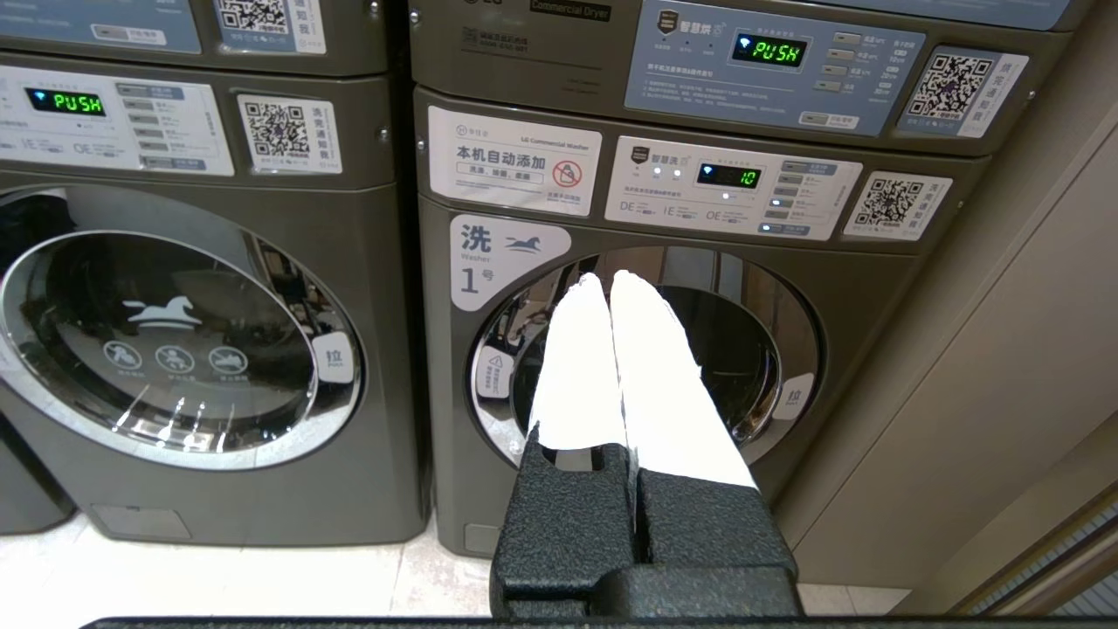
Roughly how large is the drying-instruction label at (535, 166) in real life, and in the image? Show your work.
Real span ≈ 18.7 cm
Endpoints: (429, 150), (594, 176)
Span in pixels = √((594 − 429)² + (176 − 150)²) = 167 px
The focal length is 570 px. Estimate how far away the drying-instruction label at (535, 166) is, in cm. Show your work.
Depth = focal length × real span ÷ span in pixels = 570 × 18.7 ÷ 167 = 63.8 cm
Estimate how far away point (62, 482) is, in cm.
102.6
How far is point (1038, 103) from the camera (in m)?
0.650
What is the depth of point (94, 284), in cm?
75.5
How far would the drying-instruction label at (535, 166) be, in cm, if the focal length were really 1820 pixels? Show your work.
Depth = focal length × real span ÷ span in pixels = 1820 × 18.7 ÷ 167 = 203.8 cm
